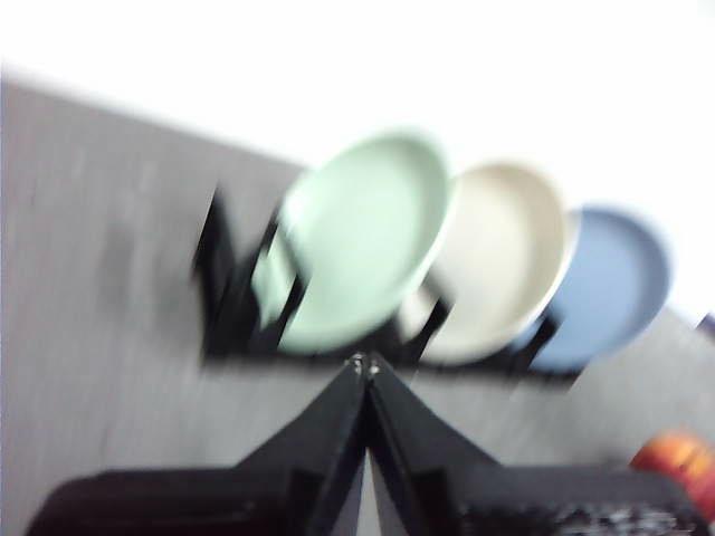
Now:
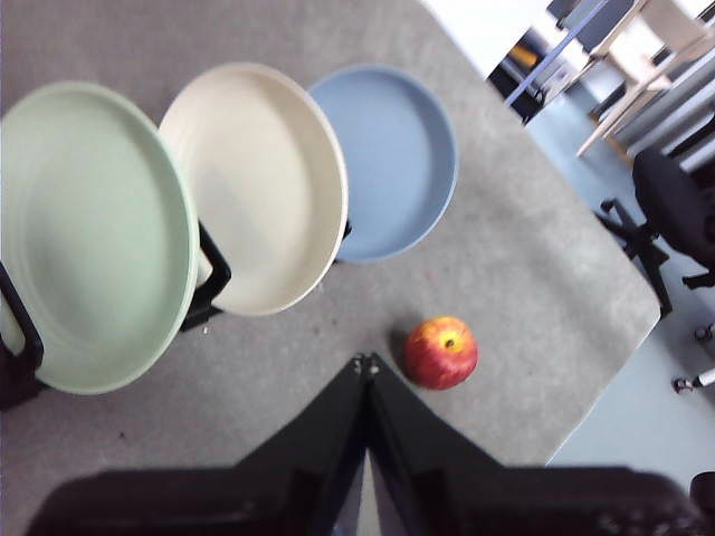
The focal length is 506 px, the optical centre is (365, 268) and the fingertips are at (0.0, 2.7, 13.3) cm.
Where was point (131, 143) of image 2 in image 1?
[415, 173]
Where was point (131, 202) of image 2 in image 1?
[397, 216]
